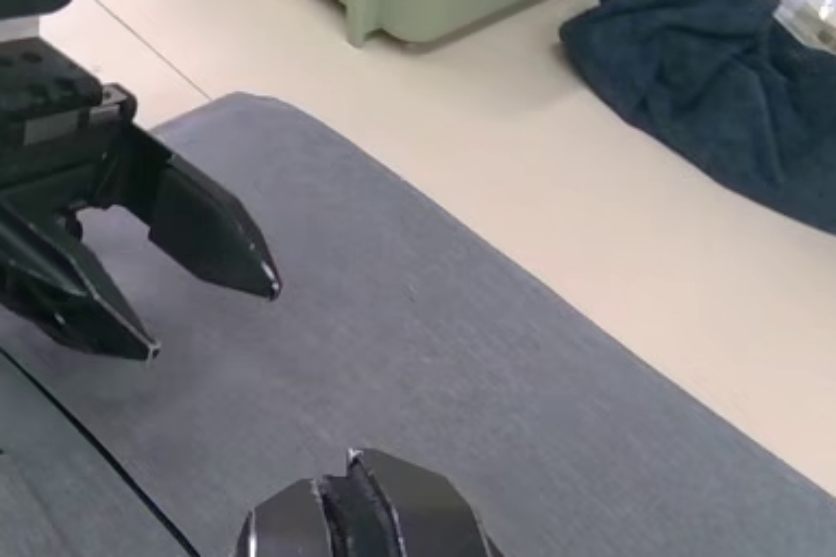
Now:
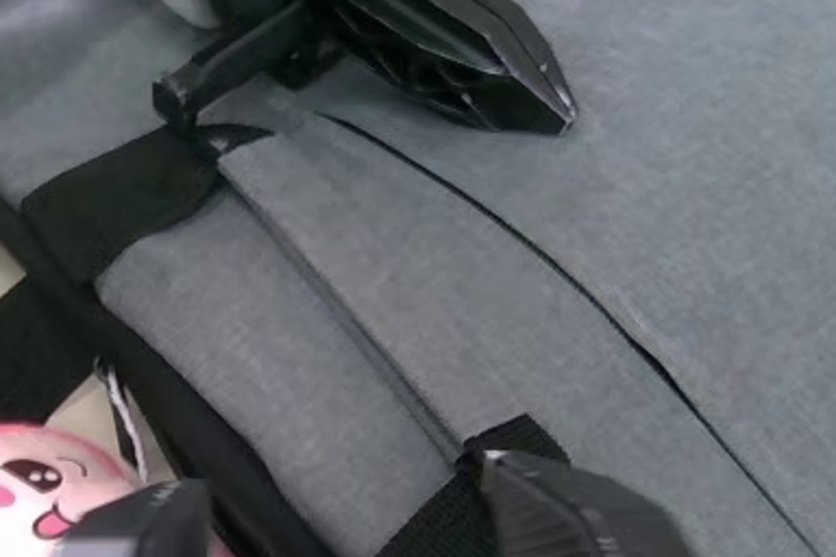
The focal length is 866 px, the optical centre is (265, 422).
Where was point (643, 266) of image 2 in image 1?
out of view
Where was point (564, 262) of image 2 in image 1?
out of view
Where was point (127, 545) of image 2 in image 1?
on the gripper
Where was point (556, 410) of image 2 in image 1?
out of view
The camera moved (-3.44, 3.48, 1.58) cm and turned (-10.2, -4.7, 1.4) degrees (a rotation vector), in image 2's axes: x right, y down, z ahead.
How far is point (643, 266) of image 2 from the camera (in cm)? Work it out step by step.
In image 1: out of view, so can't triangulate
Estimated depth: about 23.1 cm
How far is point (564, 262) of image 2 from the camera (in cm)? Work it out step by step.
In image 1: out of view, so can't triangulate
Estimated depth: about 23.0 cm
